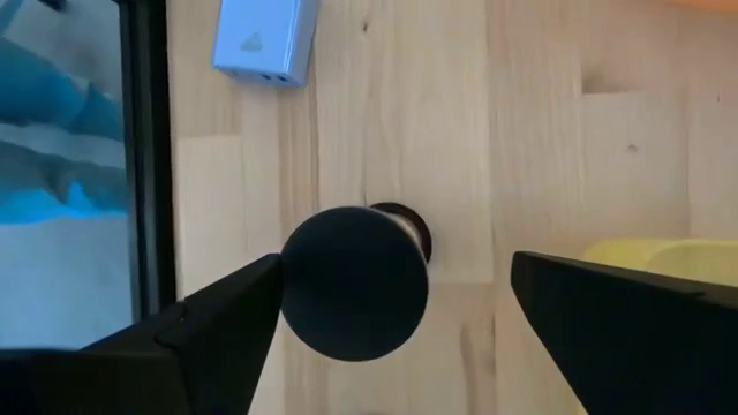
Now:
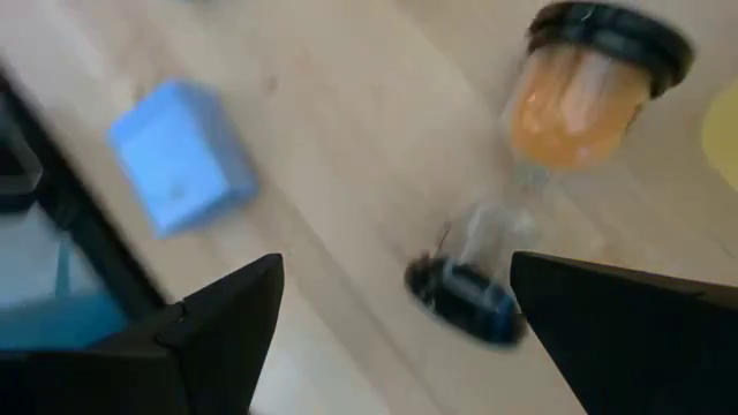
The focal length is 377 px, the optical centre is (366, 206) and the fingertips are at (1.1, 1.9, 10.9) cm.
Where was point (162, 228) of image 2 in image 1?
[214, 63]
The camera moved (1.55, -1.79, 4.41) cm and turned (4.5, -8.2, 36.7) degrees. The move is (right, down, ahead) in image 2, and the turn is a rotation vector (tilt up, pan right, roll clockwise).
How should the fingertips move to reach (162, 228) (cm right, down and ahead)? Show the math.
Match in image 1: (214, 63)
Lens distortion: small
Corrected for the turn = (214, 63) rotated by (-4.5, 8.2, -36.7) degrees = (231, 195)
Parallax in x = 231 − 162 = 69 px
Pixels from centre = 231 − 366 = -135 px
Depth = (focal length × move right − pixels from centre × move ahead) / parallax = (377 × 1.55 − (-135) × 4.41) / 69 = (584.35 − (-595.35)) / 69 = 1179.7 / 69 = 17.1 cm
Right of the camera = (x − centre x) × depth / focal length = (162 − 366) × 17.1 / 377 = -9.3 cm
Down from the camera = (y − centre y) × depth / focal length = (228 − 206) × 17.1 / 377 = 1.0 cm
From the fingertips = (right, down, depth) − fingertips = (-9.3, 1.0, 17.1) − (1.1, 1.9, 10.9) = (-10.4, -0.9, 6.2) cm
Is that point where the fingertips would close? no
